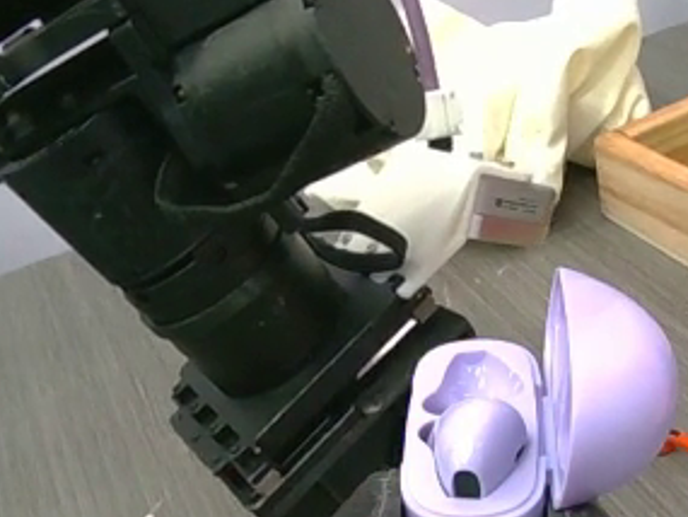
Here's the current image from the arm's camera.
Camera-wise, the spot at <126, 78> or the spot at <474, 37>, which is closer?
the spot at <126, 78>
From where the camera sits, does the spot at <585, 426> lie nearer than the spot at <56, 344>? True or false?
true
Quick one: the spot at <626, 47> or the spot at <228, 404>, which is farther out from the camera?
the spot at <626, 47>
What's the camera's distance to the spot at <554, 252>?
about 55.7 cm
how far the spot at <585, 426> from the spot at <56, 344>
about 53.6 cm
